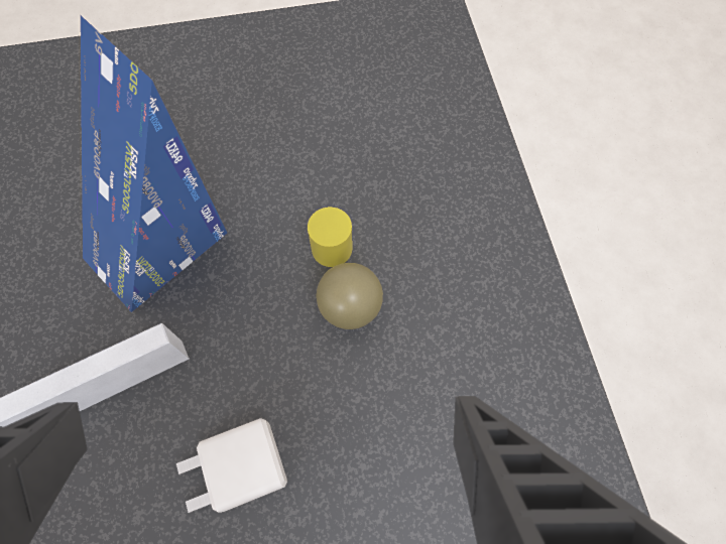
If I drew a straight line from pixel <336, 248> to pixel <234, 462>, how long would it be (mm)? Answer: 143 millimetres
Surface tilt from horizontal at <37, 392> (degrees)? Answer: 0 degrees
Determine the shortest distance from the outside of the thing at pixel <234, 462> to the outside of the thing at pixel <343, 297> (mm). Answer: 70 millimetres
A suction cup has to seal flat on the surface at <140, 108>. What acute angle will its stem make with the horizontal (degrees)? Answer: 28 degrees
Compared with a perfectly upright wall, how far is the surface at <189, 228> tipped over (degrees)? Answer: 0 degrees
